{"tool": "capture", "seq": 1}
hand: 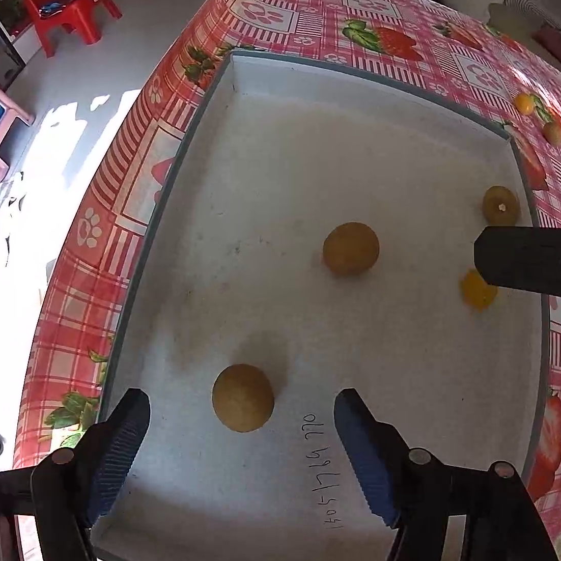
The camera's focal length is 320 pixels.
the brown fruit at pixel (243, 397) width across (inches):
1.0
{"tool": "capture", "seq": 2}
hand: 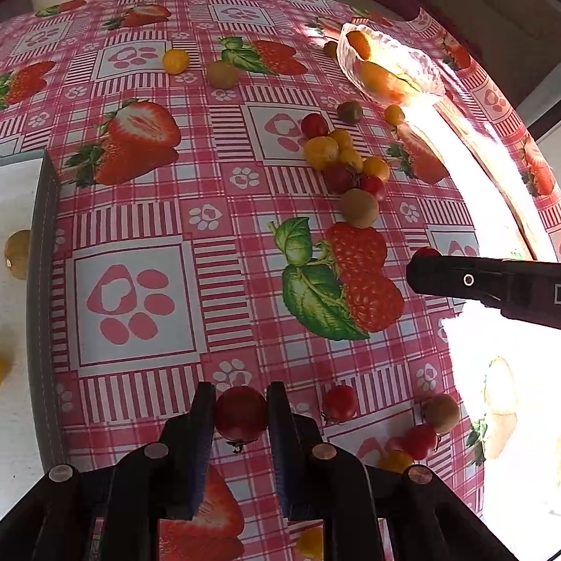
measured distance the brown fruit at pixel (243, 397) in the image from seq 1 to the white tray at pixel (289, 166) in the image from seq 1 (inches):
5.0
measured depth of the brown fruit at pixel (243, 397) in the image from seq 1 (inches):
4.6
